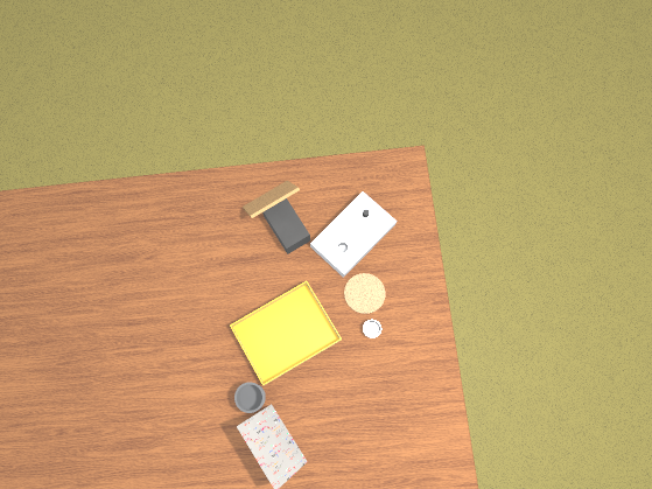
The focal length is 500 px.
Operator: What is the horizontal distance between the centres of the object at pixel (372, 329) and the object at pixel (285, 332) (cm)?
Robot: about 17.8 cm
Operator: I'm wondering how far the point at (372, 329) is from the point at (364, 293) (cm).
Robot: about 7.7 cm
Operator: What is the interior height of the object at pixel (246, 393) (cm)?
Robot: about 3.6 cm
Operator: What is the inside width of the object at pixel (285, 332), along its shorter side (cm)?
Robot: about 13.6 cm
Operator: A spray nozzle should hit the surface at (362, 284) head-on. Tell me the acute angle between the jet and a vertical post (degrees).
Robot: about 0 degrees
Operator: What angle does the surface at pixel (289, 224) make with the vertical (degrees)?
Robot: about 90 degrees
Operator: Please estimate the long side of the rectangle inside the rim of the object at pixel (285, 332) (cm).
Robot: about 18.0 cm
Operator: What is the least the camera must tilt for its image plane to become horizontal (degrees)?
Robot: about 16 degrees
